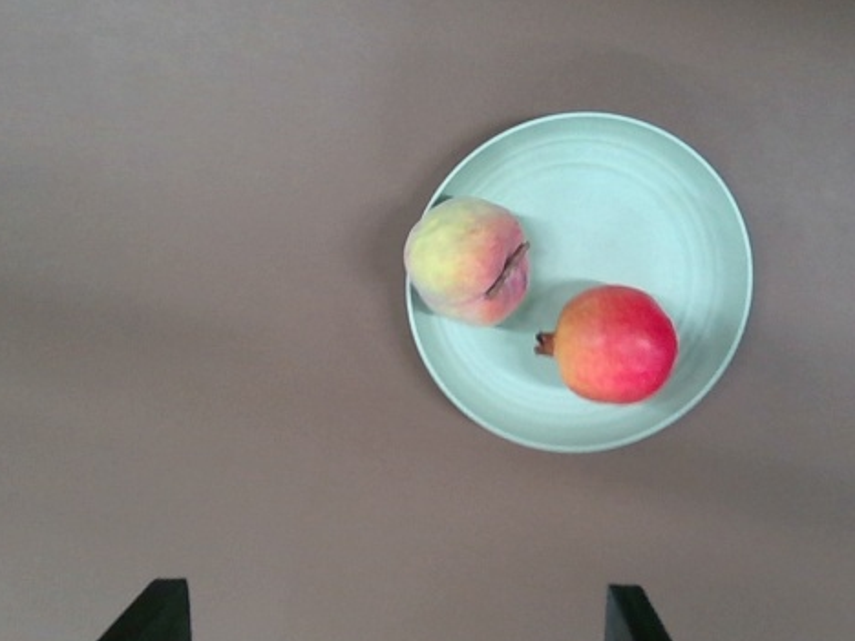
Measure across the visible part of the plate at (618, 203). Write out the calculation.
Real span ~ 22.8 cm
Edges: (534, 448), (628, 118)
Span in the image = sqrt((628 - 534)**2 + (448 - 118)**2) = 343 px
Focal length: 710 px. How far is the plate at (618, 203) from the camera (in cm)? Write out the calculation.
Depth = focal length * real span / span in the image = 710 * 22.8 / 343 = 47.2 cm
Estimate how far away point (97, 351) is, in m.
0.513
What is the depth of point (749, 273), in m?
0.457
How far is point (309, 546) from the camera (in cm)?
54.3
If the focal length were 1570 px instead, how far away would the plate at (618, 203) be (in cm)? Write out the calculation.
Depth = focal length * real span / span in the image = 1570 * 22.8 / 343 = 104.4 cm
